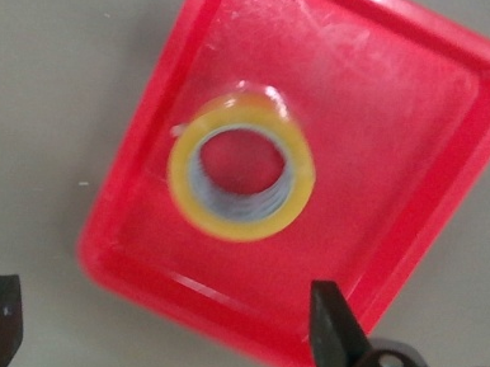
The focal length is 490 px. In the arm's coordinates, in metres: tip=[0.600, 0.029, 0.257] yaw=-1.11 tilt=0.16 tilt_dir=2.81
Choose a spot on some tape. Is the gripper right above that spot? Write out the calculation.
Tape: pixel (234, 217)
Where the gripper would land: (218, 127)
Gap right in the picture ≈ 0.012 m
Gap up in the picture ≈ -0.079 m
Picture right, in the arm's axes = (cos(yaw), sin(yaw)) = (cos(-1.11), sin(-1.11)) = (0.445, -0.896)
Picture up, in the arm's axes = (-sin(yaw), cos(yaw)) = (0.896, 0.445)
Move = gap right × picture right + gap up × picture up = 0.012 × (0.445, -0.896) + (-0.079) × (0.896, 0.445) = (-0.065, -0.046) m
New position = tip + move = (0.600, 0.029) + (-0.065, -0.046) = (0.535, -0.017) m
Distance to move = √((-0.065)² + (-0.046)²) = 0.080 m
Lined up (within 0.02 m)? 0.080 ≥ 0.02, so no
